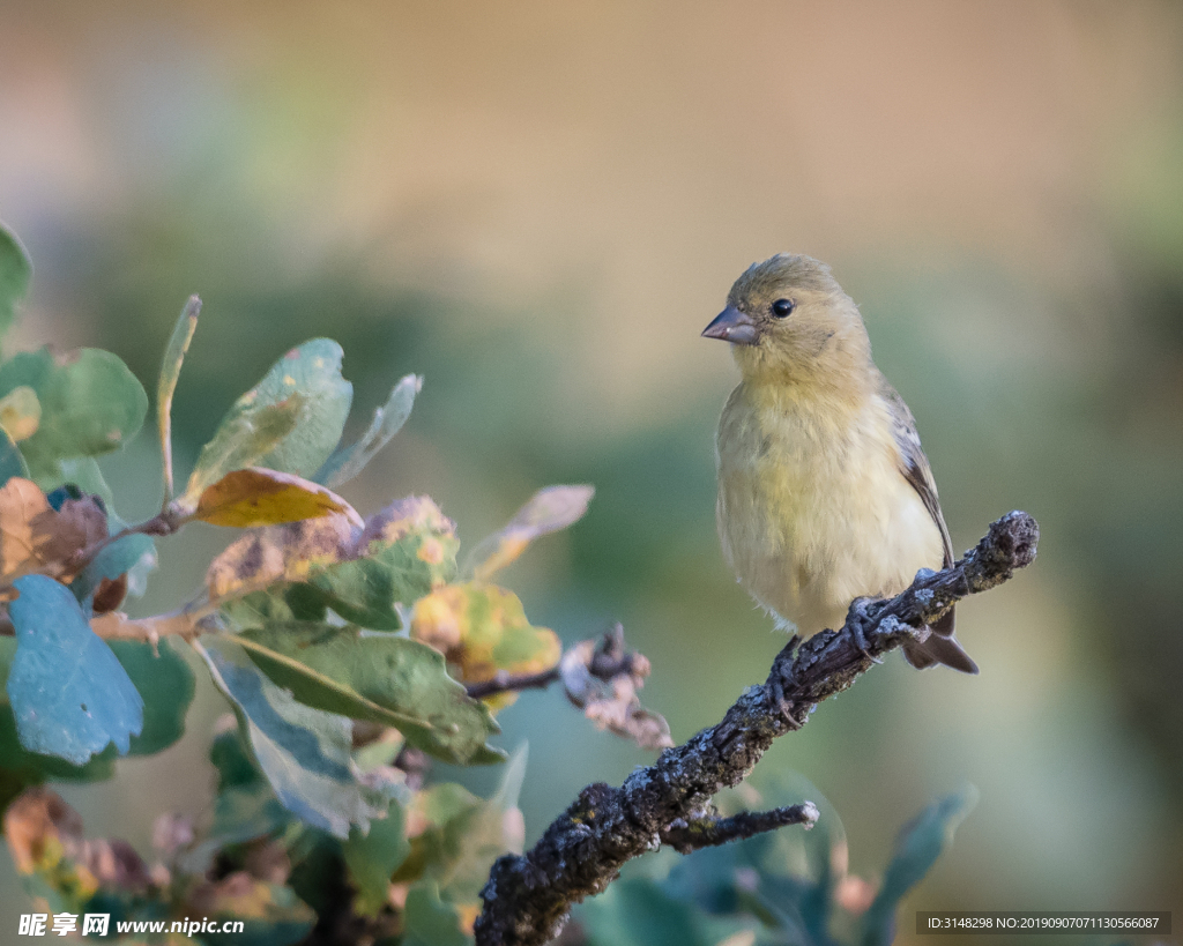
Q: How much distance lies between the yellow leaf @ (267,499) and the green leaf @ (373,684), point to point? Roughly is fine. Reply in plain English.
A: Estimated: 2 inches.
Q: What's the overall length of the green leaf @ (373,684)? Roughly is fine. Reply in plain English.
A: It's 2 inches long.
